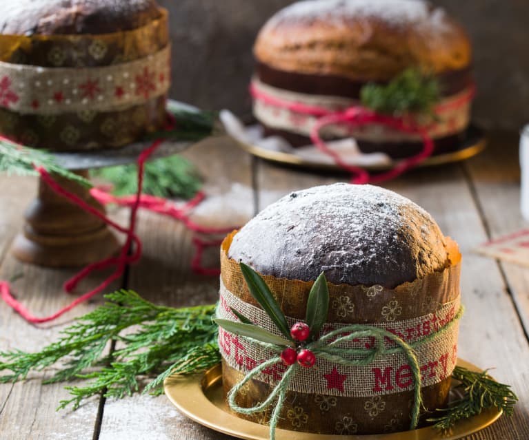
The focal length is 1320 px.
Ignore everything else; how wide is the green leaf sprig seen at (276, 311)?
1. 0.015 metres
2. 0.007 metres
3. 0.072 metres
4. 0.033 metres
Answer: 3. 0.072 metres
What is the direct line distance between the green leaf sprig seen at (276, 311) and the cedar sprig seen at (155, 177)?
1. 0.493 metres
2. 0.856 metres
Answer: 1. 0.493 metres
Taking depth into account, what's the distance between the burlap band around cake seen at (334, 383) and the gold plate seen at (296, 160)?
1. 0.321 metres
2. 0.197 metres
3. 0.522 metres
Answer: 3. 0.522 metres
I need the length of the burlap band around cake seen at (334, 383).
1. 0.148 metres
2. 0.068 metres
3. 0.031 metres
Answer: 1. 0.148 metres
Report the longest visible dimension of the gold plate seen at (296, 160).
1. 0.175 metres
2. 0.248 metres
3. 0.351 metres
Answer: 2. 0.248 metres
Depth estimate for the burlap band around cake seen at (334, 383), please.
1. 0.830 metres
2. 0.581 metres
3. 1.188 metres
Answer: 1. 0.830 metres
